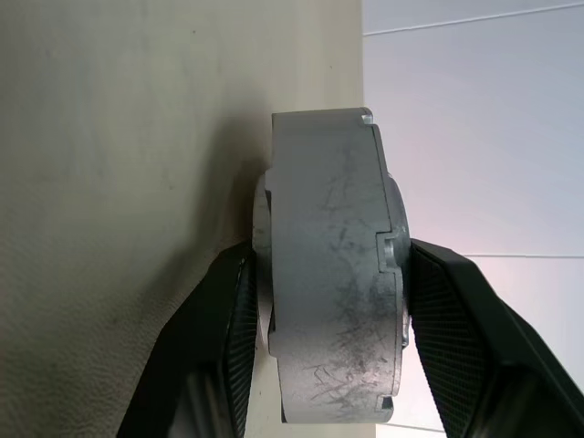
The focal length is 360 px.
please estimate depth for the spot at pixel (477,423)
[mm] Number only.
64
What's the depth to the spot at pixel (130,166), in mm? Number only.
77
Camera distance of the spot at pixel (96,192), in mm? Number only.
70
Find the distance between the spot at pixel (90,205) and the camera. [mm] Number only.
69
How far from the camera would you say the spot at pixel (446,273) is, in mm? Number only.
74
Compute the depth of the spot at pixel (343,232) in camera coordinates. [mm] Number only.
83
